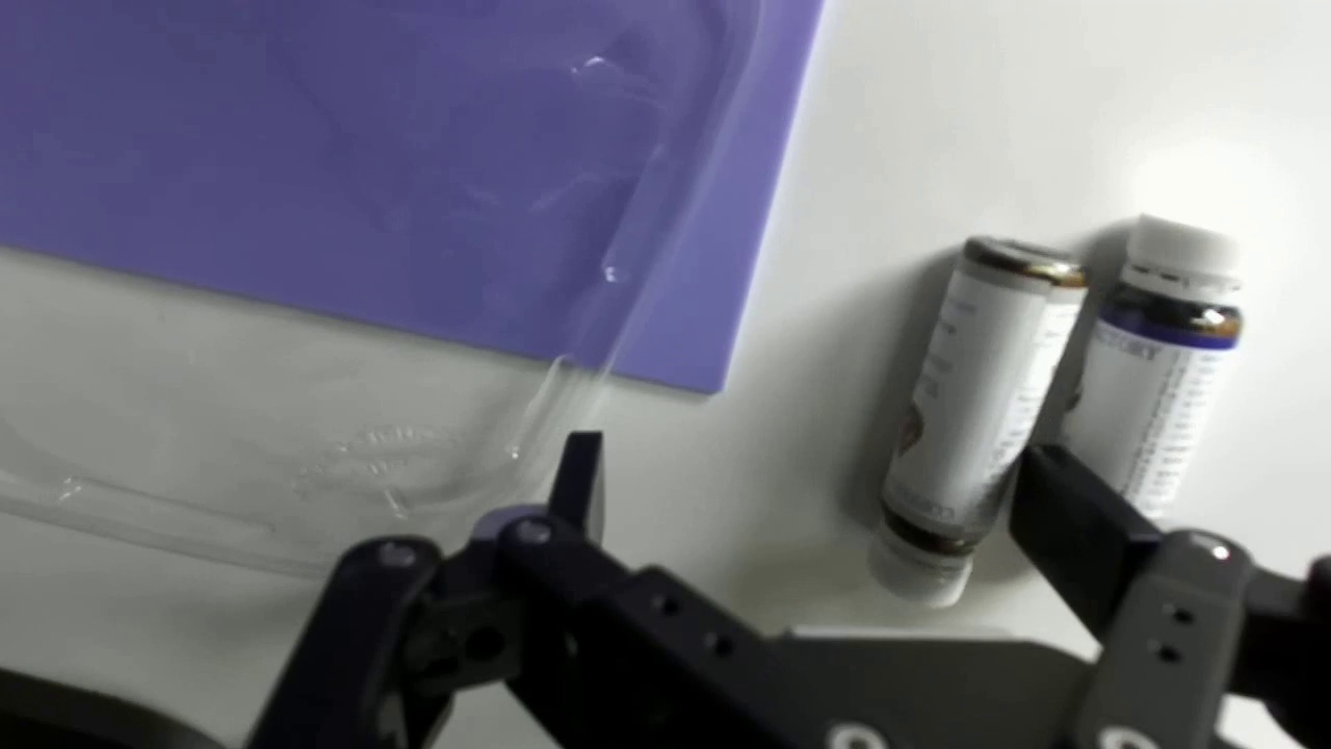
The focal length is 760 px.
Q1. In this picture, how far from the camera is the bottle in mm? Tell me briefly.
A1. Looks like 148 mm.

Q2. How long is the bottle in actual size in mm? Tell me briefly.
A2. Around 77 mm long.

